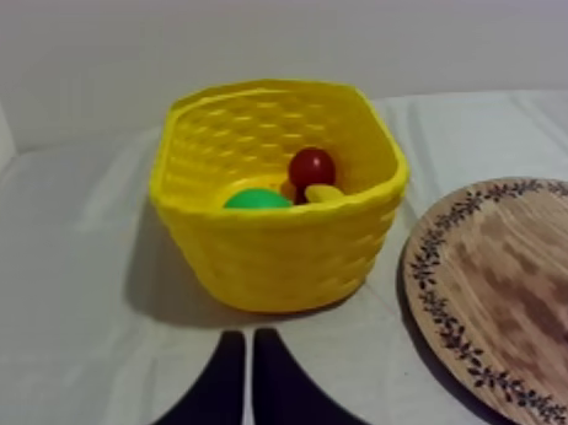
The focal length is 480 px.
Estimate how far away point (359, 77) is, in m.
0.618
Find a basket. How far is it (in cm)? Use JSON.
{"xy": [279, 264], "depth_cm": 31.7}
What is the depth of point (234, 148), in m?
0.487
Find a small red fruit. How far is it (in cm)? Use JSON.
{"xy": [312, 166], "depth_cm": 46.0}
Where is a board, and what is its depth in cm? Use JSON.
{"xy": [513, 296], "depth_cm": 32.5}
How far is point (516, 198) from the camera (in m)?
0.409
